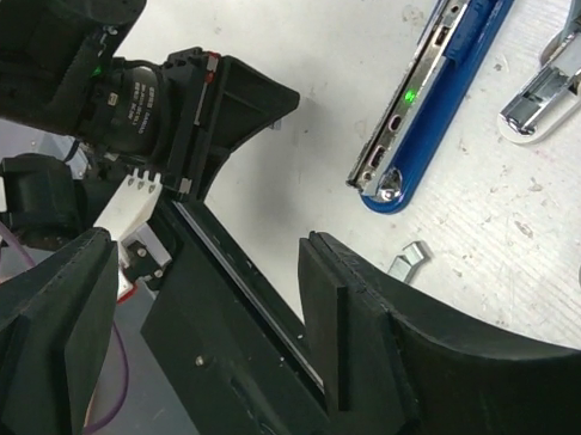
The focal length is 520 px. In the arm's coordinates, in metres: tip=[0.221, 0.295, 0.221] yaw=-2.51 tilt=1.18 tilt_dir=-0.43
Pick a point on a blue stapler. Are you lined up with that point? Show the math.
Blue stapler: at (476, 0)
Where the gripper would land if lowered vertically: (503, 223)
Offset right in the picture ~ -0.001 m
Offset up in the picture ~ 0.122 m
Picture right, in the arm's axes = (cos(yaw), sin(yaw)) = (cos(-2.51), sin(-2.51)) = (-0.807, -0.590)
Picture up, in the arm's axes = (-sin(yaw), cos(yaw)) = (0.590, -0.807)
Move = offset right * picture right + offset up * picture up = -0.001 * (-0.807, -0.590) + 0.122 * (0.590, -0.807) = (0.073, -0.098) m
Target = tip + move = (0.221, 0.295) + (0.073, -0.098) = (0.294, 0.197) m
Distance to move = sqrt(0.073**2 + (-0.098)**2) = 0.122 m
Lined up (within 0.02 m)? 0.122 >= 0.02, so no
